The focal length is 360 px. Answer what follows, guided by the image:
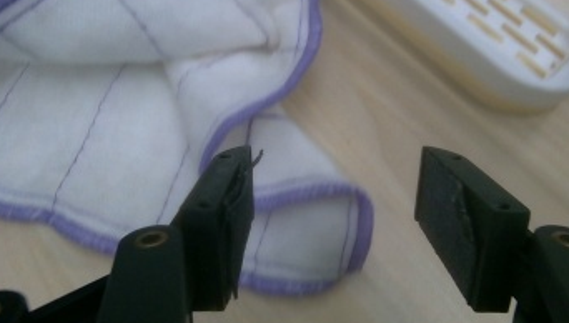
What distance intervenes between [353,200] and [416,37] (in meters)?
0.094

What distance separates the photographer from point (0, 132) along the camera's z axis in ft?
0.567

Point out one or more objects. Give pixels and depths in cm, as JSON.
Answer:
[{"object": "cloth", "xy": [157, 55], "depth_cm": 17.7}]

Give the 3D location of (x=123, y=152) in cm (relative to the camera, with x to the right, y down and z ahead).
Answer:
(-7.4, -0.4, 17.0)

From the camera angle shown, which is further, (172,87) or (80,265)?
(172,87)

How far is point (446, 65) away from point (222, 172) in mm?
143

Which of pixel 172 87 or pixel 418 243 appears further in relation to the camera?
pixel 172 87

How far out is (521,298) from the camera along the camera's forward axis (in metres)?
0.067

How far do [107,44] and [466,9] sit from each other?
0.597ft

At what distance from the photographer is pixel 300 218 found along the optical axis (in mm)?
155

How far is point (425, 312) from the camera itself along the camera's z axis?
0.485 feet

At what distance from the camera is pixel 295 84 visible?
173 millimetres

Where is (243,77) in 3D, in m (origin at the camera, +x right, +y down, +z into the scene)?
(-0.019, -0.040, 0.173)

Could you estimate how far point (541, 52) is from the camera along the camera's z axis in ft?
0.574

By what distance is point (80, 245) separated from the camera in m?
0.158

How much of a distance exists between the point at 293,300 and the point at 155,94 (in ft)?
0.381

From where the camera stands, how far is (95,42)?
17.1 centimetres
